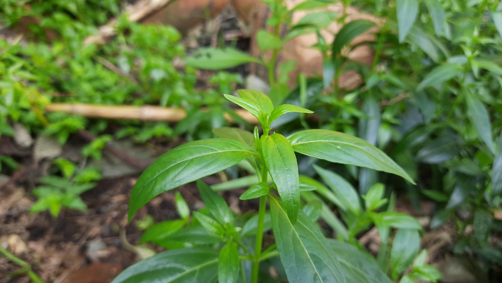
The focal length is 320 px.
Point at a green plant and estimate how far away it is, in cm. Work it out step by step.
Pixel: (280, 215)
Edge pixels: (113, 281), (396, 164)
Size in the image = sqrt((396 - 113)^2 + (281 - 164)^2) = 306 px
True size ≈ 18.4 cm
Distance from the camera = focal length * true size / size in the image = 320 * 18.4 / 306 = 19.2 cm
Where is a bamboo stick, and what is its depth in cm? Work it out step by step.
Pixel: (135, 112)
Edge pixels: (45, 107), (257, 121)
Size in the image = sqrt((257 - 45)^2 + (121 - 107)^2) = 212 px
True size ≈ 32.3 cm
Distance from the camera = focal length * true size / size in the image = 320 * 32.3 / 212 = 48.8 cm
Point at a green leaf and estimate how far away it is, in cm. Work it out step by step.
Pixel: (186, 168)
Edge pixels: (131, 193), (241, 143)
Size in the image = sqrt((241 - 131)^2 + (193 - 143)^2) = 121 px
True size ≈ 6.8 cm
Distance from the camera = focal length * true size / size in the image = 320 * 6.8 / 121 = 18.0 cm
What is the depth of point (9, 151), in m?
0.425
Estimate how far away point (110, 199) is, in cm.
43.5
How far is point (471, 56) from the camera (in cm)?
29.7
